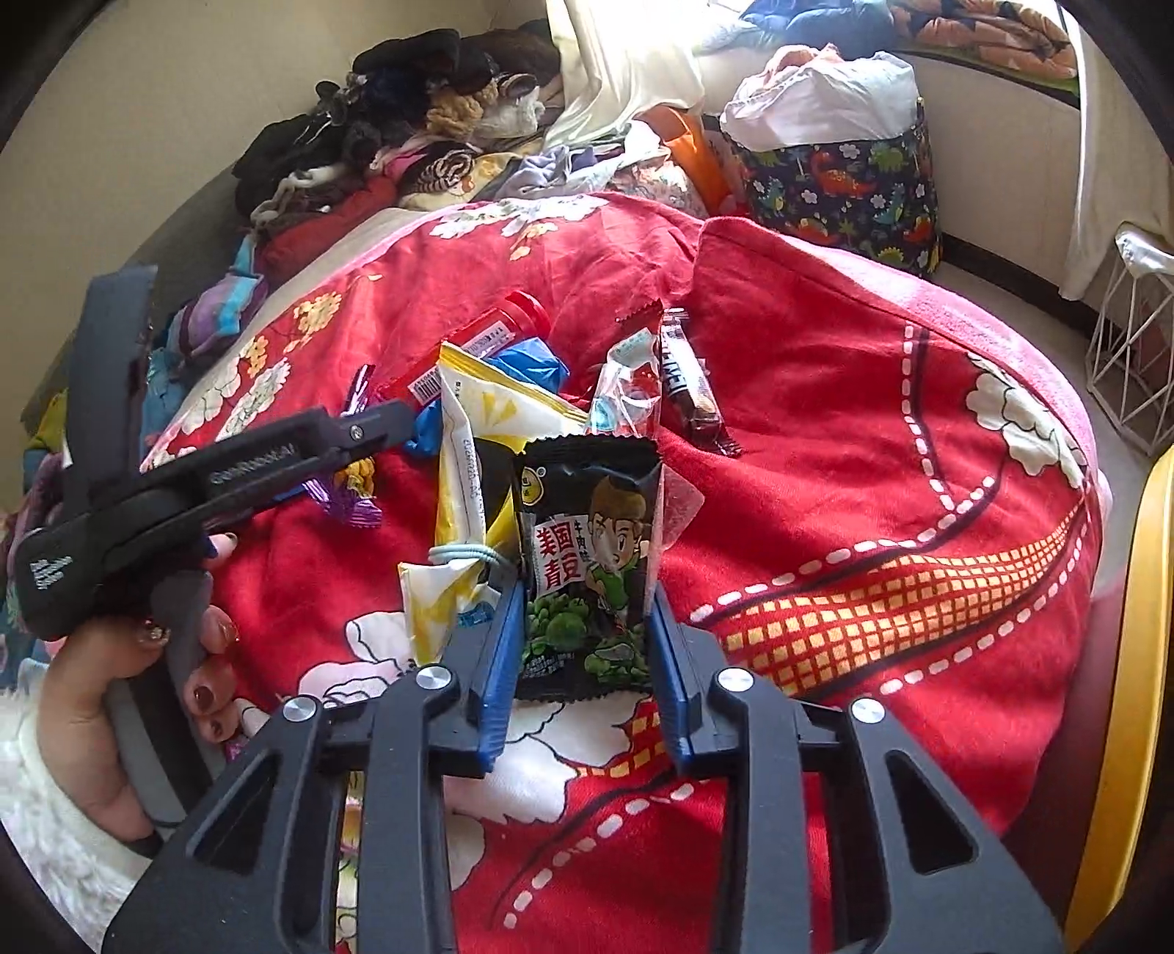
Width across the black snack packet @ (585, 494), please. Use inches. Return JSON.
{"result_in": 1.3}
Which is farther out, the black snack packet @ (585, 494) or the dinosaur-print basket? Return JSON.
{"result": "dinosaur-print basket"}
